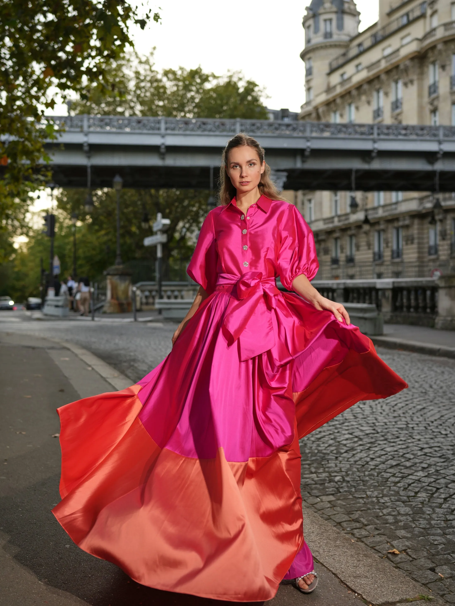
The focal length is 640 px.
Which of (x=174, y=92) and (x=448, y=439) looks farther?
(x=174, y=92)

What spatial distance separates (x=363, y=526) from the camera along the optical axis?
10.4ft

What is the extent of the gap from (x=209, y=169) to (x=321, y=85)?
33.3 m

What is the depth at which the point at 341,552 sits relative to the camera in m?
2.80

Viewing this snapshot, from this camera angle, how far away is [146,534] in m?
2.20

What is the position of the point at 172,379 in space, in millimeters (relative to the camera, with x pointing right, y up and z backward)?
(-224, -311, -2607)

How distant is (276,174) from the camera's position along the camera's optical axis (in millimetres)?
29578

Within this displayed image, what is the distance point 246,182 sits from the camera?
2742 mm

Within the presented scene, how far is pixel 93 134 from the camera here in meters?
27.7

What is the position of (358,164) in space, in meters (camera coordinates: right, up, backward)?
(6.17, 6.52, -30.11)

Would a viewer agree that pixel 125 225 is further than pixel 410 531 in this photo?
Yes

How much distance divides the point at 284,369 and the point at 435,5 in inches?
1859

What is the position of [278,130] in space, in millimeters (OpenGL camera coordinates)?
(2297, 7749, -28781)

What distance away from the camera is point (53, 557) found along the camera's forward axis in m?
2.76

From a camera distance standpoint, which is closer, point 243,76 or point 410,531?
point 410,531

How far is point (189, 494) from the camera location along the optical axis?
2.25 meters

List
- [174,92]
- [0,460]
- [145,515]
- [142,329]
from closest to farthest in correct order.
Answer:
1. [145,515]
2. [0,460]
3. [142,329]
4. [174,92]

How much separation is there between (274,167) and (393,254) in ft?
66.0

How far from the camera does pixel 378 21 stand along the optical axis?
170 ft

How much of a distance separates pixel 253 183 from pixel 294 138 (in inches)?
1066

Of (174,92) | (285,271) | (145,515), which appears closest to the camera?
(145,515)

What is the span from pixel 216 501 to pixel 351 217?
1994 inches

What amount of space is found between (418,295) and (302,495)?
548 inches
